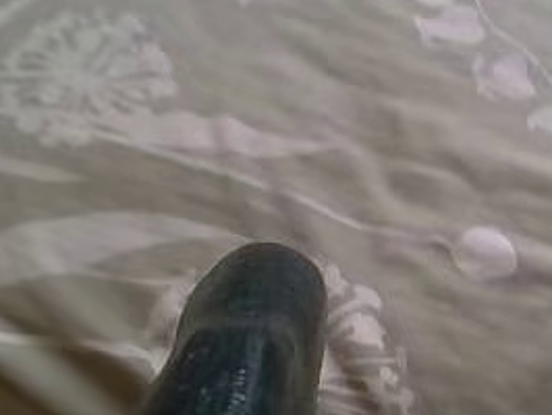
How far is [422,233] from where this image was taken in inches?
11.10

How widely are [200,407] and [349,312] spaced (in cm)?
20.8

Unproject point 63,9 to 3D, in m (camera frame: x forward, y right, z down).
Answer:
(0.320, -0.076, -0.071)

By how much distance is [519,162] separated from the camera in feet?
0.968

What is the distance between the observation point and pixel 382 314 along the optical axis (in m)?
0.270

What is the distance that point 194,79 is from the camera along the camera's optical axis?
0.308m

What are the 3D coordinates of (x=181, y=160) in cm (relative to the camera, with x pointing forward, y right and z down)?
(29.2, -3.1, -1.5)

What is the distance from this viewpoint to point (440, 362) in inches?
10.38

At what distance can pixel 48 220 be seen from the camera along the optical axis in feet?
0.922

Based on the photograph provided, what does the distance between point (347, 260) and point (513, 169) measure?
0.233 feet

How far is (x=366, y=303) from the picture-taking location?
0.271 m

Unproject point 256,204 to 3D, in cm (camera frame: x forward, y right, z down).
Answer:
(28.6, -0.6, -0.1)

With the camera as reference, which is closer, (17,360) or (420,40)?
(17,360)

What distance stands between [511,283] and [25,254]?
6.18 inches

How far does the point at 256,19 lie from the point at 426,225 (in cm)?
10.4

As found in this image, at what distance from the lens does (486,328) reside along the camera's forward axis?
0.267 meters

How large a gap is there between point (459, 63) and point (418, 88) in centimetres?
2.1

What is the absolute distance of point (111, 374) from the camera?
26.5 cm

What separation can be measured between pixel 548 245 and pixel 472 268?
2.9 centimetres
